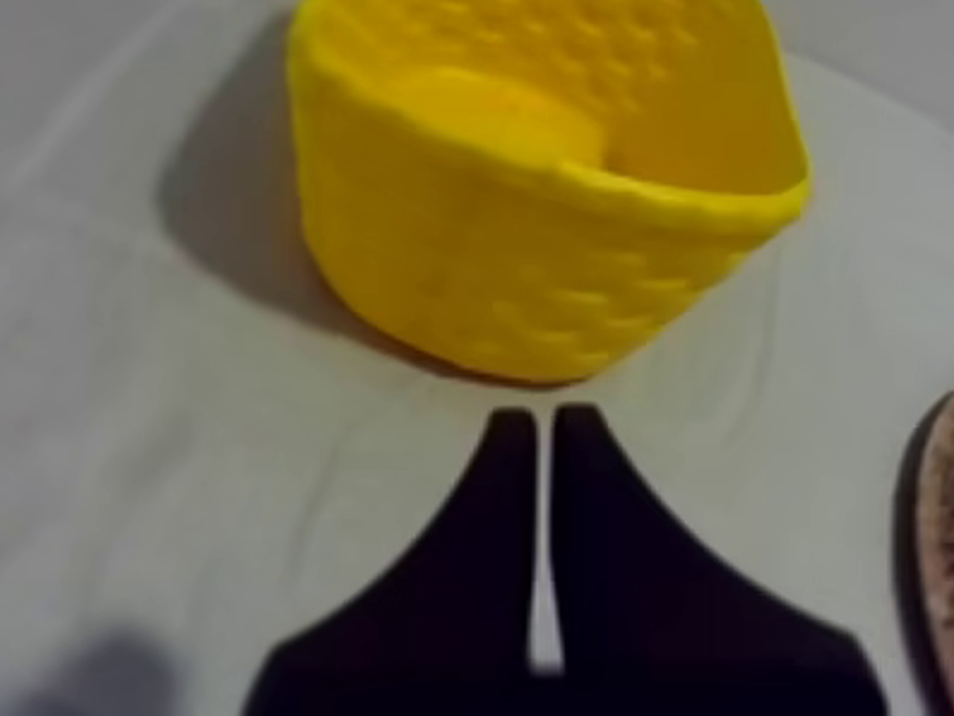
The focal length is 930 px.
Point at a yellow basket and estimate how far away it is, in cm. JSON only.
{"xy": [551, 34], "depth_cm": 47.9}
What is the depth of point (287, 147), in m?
0.43
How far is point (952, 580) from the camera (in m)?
0.35
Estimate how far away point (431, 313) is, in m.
0.33
